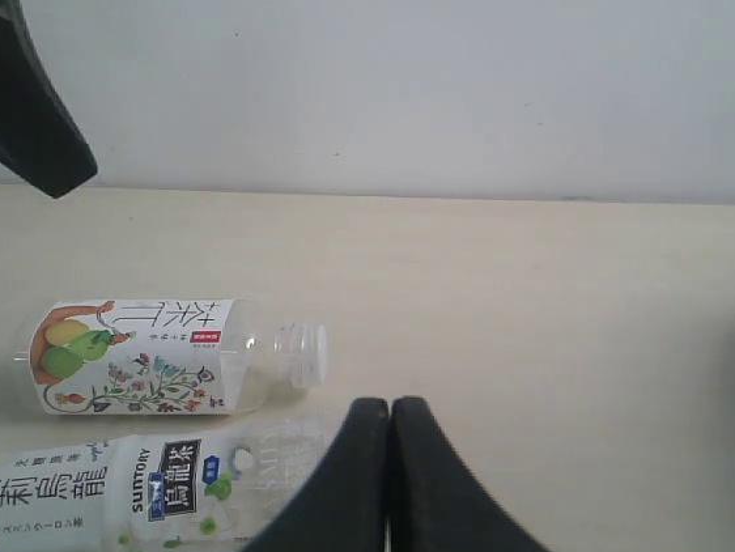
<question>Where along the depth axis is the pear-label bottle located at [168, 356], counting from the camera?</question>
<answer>~37.5 cm</answer>
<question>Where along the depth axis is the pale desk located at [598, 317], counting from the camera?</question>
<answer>~48.7 cm</answer>
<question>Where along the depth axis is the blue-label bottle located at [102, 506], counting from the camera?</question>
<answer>~28.1 cm</answer>
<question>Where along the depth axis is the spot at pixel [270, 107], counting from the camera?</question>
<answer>~66.2 cm</answer>
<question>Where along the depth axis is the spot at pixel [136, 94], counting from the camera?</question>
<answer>~67.1 cm</answer>
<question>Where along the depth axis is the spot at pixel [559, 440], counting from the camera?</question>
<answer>~38.5 cm</answer>
